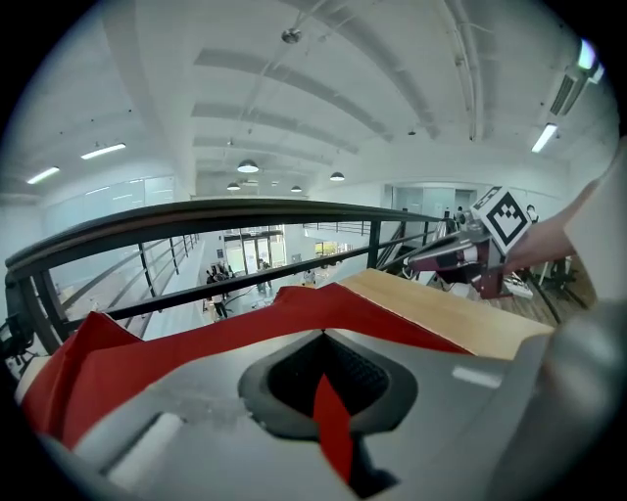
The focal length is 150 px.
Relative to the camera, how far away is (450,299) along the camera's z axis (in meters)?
0.329

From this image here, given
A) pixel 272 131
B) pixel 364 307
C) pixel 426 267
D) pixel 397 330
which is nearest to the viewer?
pixel 426 267

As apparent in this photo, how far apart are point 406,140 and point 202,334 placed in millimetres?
5797

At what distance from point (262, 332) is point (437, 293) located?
486 millimetres

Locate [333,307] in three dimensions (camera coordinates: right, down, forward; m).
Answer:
(0.037, 0.126, 0.344)

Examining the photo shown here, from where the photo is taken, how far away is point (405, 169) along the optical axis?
12.825ft

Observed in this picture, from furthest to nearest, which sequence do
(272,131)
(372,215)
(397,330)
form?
(272,131), (372,215), (397,330)

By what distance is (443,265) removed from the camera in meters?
0.179

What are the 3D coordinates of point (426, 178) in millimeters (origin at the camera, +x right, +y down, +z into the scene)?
(3214, -2299, 3519)

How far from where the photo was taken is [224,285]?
38.2 centimetres

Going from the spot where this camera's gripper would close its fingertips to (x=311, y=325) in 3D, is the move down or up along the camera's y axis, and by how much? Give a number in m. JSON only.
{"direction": "down", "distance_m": 0.090}

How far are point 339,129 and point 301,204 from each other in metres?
4.865

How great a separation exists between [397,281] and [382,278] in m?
0.052

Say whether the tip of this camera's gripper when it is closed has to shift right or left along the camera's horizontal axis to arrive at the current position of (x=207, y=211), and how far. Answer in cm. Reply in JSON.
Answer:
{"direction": "left", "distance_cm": 27.1}

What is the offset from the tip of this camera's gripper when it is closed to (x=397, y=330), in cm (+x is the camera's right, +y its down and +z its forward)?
(15.0, 9.7, 14.8)

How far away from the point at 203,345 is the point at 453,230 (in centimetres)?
101.9

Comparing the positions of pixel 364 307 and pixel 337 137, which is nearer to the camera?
pixel 364 307

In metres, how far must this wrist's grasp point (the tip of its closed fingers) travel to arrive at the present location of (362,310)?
0.250

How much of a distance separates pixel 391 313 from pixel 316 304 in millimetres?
180

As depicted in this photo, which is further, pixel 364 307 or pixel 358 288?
pixel 358 288

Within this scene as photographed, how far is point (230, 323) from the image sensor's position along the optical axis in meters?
0.275

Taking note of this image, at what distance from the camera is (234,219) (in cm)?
34.3

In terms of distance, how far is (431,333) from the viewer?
0.767 feet

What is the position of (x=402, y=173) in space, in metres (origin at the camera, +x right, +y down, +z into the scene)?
(2.693, -2.648, 4.028)

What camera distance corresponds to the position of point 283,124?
3.206 meters

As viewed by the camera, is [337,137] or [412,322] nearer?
[412,322]

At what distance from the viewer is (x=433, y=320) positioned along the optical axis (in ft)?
0.870
